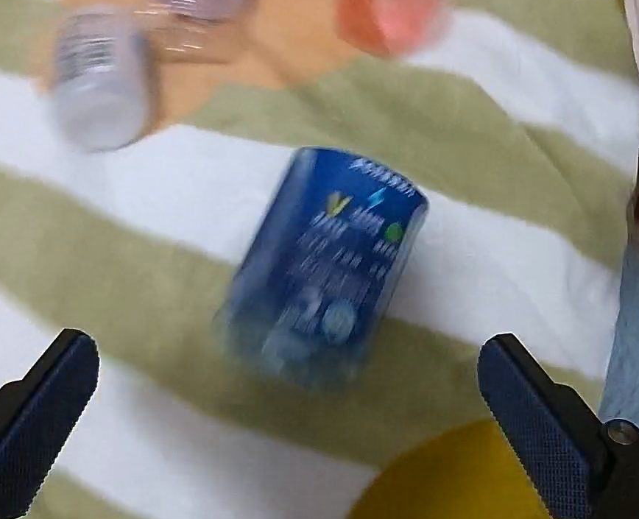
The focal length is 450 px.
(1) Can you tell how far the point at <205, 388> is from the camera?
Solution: 0.218 m
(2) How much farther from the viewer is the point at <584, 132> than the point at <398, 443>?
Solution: 0.039 m
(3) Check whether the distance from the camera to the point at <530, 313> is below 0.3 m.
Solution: Yep
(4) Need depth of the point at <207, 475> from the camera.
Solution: 0.206 m
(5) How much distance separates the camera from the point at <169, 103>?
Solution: 0.256 m
